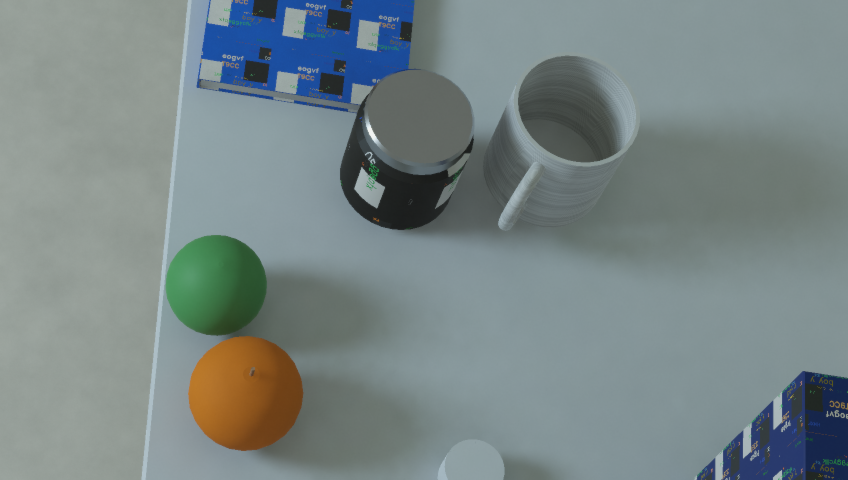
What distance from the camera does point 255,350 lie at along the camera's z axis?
3.913ft

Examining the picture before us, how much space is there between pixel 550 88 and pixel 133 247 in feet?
2.822

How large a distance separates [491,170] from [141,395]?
791 millimetres

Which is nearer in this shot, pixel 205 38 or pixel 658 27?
pixel 205 38

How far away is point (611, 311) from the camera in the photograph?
4.349ft

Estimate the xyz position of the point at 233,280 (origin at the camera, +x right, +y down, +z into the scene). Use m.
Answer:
(-0.123, 0.026, 1.211)

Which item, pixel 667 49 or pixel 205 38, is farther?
pixel 667 49

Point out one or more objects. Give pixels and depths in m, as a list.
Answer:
- jar (407, 149): 1.238 m

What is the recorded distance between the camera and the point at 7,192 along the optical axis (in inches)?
81.93

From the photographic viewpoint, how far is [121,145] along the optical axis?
6.995ft

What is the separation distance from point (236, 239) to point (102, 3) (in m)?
1.040

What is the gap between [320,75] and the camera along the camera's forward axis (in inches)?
53.05

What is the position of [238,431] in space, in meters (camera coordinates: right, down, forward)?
(-0.117, 0.121, 1.182)

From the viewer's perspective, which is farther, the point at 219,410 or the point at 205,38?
the point at 205,38

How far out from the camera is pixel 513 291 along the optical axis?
1318 millimetres

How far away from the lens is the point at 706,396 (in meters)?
1.311

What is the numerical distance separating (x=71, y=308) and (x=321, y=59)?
77.8cm

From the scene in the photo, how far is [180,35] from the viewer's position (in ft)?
7.243
